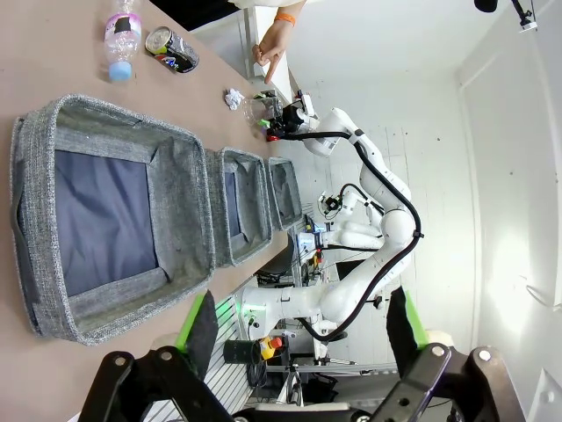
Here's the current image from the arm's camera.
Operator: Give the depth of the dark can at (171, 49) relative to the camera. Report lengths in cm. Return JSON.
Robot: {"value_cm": 46.4}
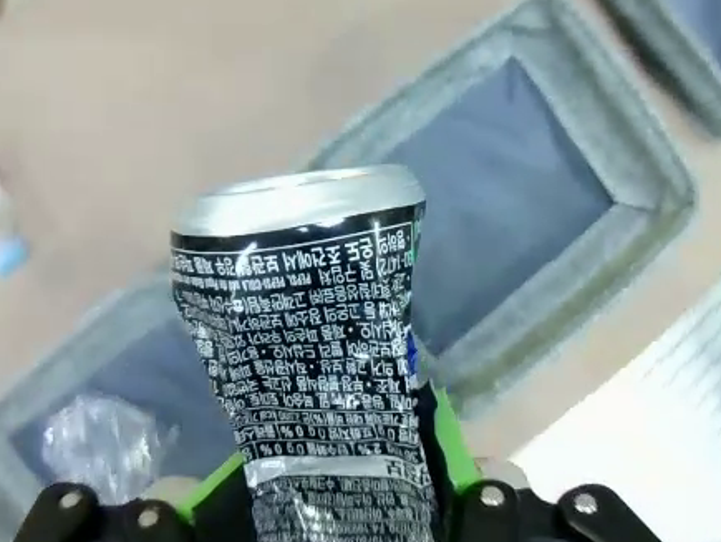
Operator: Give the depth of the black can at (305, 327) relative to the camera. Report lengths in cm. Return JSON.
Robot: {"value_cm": 11.2}
